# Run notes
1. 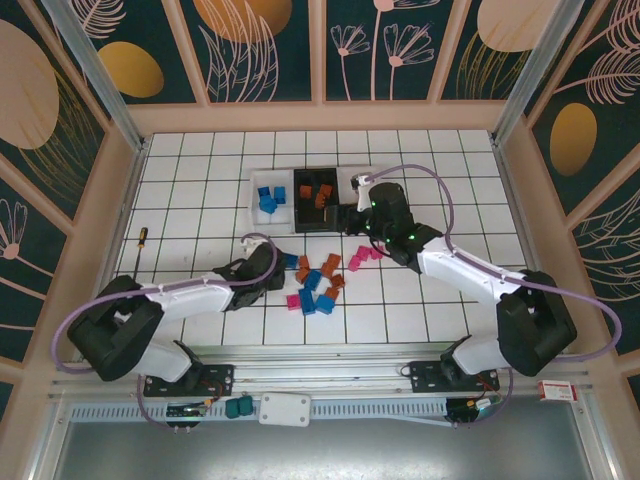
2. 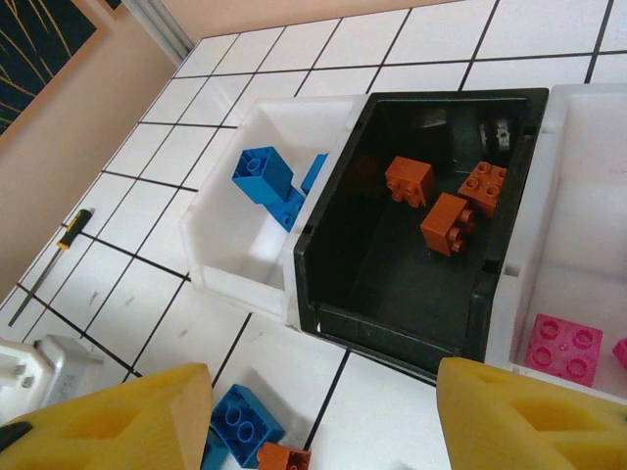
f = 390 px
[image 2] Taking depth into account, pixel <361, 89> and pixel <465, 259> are 242 mm apart.
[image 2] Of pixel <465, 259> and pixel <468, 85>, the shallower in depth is pixel <465, 259>.
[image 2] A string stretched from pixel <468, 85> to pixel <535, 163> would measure 188 mm.
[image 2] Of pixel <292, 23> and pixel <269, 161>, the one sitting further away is pixel <292, 23>.
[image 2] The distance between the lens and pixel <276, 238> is 370 mm.
